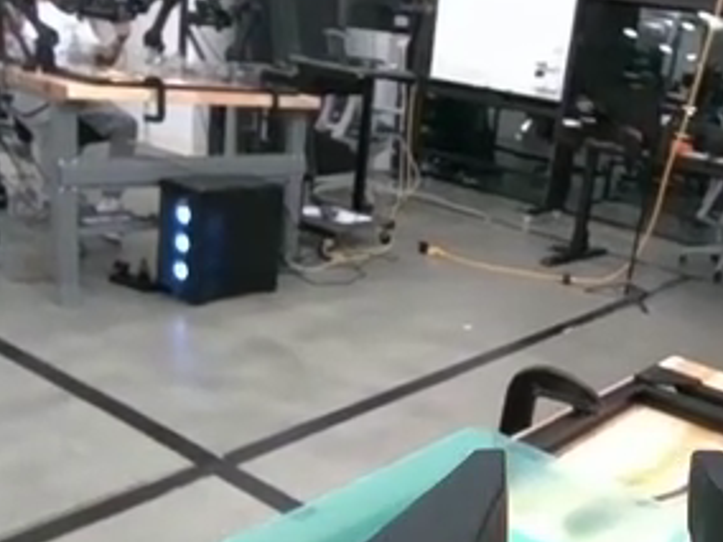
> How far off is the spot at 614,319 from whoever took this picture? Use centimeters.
That's 346.5 cm.
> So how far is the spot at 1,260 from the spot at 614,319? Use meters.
The distance is about 2.507 m.
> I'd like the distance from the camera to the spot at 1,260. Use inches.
About 141.5 in from the camera.
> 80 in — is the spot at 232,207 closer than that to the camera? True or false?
False.
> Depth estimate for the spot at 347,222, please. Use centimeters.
Estimated at 410.5 cm.
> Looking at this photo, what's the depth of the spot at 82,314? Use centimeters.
The camera is 310.0 cm from the spot at 82,314.
